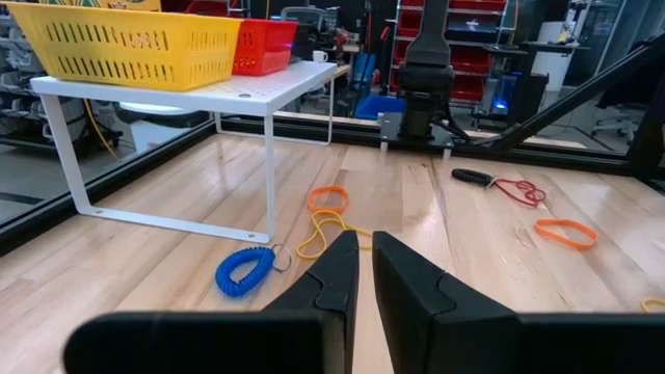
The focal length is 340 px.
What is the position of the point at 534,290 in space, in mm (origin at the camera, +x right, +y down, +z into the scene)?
(172, 86, 287)

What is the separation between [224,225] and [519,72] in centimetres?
376.5

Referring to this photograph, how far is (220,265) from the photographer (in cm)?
27.9

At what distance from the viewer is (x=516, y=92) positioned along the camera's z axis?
10.663ft

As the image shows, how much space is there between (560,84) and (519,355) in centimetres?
423.6

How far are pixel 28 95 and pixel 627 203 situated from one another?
3.022m

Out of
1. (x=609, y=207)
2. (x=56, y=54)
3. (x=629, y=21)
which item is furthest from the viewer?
(x=629, y=21)

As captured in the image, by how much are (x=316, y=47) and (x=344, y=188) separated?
1.899m

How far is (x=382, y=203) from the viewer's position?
414 millimetres

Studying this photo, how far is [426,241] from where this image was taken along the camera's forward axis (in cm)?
34.5

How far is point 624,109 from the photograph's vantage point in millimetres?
3452

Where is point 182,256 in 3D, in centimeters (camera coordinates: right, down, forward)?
(-13.7, 5.9, 30.1)

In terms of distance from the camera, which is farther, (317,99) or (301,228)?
(317,99)

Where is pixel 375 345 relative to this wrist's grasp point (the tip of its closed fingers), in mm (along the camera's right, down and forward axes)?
(17, 87, 118)

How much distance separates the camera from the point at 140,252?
0.300m

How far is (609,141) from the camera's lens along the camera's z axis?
3.250 meters

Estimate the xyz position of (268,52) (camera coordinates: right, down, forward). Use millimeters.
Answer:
(-73, -152, 370)

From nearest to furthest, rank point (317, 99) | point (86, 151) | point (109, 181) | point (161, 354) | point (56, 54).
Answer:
point (161, 354) → point (56, 54) → point (109, 181) → point (86, 151) → point (317, 99)

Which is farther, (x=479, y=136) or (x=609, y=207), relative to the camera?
(x=479, y=136)

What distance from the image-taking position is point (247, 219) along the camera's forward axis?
0.362m

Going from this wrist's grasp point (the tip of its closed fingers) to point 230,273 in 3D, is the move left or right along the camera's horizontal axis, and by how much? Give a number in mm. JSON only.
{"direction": "left", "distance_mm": 97}

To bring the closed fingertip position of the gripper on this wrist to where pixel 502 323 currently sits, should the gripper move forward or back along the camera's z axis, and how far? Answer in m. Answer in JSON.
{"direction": "back", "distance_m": 0.072}

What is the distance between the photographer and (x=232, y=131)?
0.629 meters

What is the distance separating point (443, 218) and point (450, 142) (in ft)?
0.747

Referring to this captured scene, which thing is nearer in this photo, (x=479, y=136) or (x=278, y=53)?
(x=278, y=53)

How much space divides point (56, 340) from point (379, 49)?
3628 millimetres

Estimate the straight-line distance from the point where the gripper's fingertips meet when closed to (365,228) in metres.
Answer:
0.253
